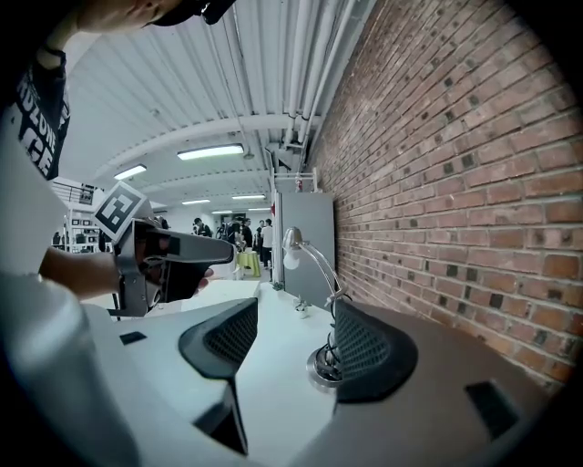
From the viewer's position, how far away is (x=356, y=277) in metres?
0.99

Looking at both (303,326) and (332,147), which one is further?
(332,147)

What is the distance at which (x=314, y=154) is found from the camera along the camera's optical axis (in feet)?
6.76

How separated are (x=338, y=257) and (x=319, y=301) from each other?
0.48 metres

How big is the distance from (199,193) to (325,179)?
4.30m

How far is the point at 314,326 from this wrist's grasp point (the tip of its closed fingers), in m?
0.51

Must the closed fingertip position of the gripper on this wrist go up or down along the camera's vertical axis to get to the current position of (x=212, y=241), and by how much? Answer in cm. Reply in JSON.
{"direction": "up", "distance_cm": 4.3}

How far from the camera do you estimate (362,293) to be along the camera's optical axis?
903mm

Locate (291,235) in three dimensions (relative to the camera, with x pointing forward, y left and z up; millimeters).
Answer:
(377, 4, -8)

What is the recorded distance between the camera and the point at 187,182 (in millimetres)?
3441

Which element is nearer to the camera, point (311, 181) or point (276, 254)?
point (276, 254)

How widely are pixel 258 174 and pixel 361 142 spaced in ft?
10.83

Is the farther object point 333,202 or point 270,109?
point 270,109

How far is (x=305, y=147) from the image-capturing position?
2130mm

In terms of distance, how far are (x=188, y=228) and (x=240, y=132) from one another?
3.70 m

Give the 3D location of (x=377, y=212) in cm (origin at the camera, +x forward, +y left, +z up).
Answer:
(74.0, -50.6, 12.3)

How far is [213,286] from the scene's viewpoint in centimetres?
75.5

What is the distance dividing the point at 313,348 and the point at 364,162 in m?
1.05

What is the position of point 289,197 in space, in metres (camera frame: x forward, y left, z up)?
(1.234, 0.031, 0.323)

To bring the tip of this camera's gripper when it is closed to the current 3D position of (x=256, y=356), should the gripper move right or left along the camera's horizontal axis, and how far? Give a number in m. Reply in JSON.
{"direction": "left", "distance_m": 0.107}

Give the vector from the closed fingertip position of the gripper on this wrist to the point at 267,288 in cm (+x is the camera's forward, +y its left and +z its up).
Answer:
(78.7, 16.5, -32.9)

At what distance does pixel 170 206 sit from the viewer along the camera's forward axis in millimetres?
3942

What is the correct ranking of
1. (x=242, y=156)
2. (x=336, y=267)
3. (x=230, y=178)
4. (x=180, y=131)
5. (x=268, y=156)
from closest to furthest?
(x=336, y=267) < (x=180, y=131) < (x=268, y=156) < (x=242, y=156) < (x=230, y=178)

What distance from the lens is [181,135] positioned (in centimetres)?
159.2

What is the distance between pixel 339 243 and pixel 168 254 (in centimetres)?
134.8

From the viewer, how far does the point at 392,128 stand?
51.1cm

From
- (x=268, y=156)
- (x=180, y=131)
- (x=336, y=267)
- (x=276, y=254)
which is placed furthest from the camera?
(x=268, y=156)
